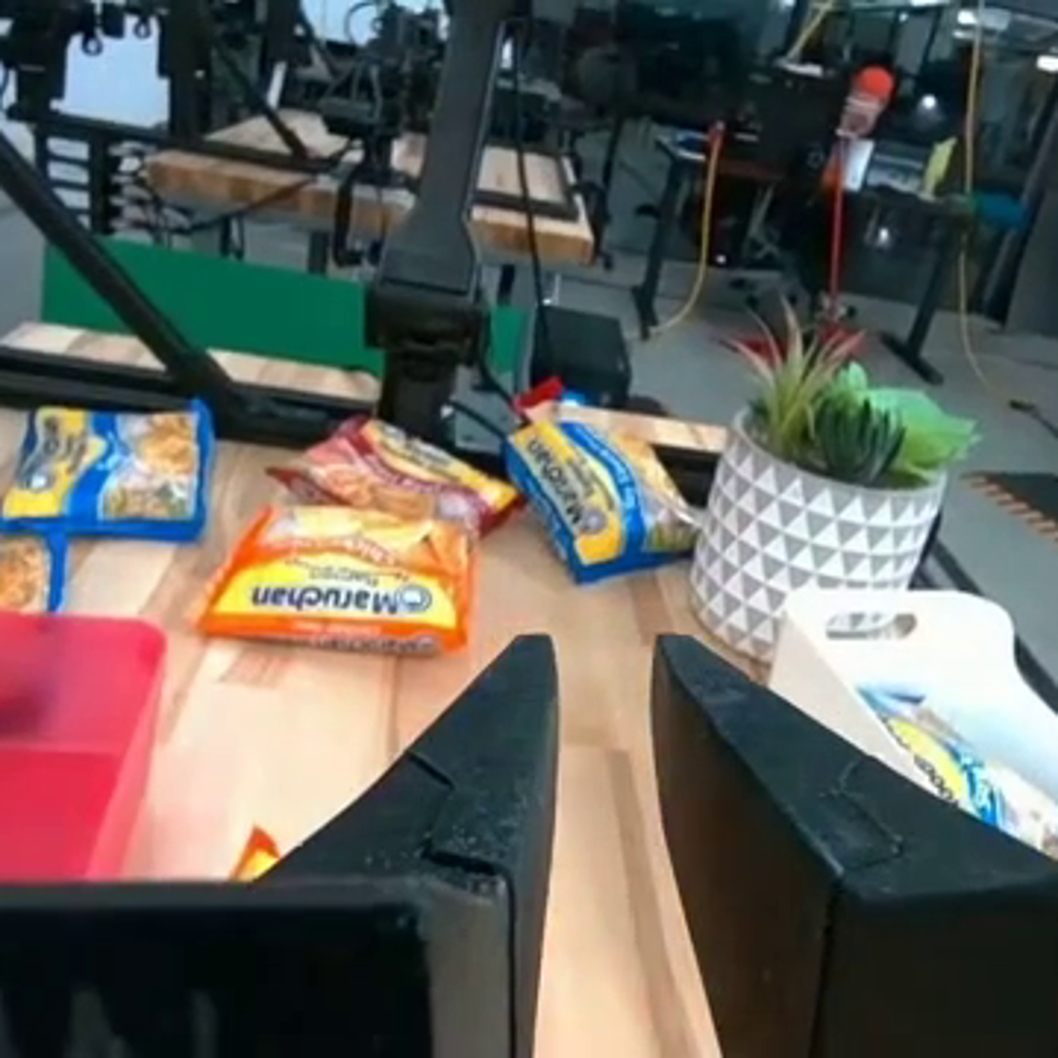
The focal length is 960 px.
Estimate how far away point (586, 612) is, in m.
0.60
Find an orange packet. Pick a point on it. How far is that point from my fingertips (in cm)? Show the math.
Where the fingertips would meet: pixel (624, 685), depth ≈ 10.9 cm
Orange packet: pixel (345, 577), depth ≈ 52.7 cm
Ahead = object depth - fingertip depth = 52.7 - 10.9 = 41.8 cm
Right of the fingertips ≈ -11.3 cm
Down from the fingertips ≈ 1.2 cm
Distance = sqrt(ahead^2 + right^2 + down^2) = sqrt(41.8^2 + (-11.3)^2 + 1.2^2) = 43.3 cm
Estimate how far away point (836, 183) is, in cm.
427.9
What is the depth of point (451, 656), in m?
0.53
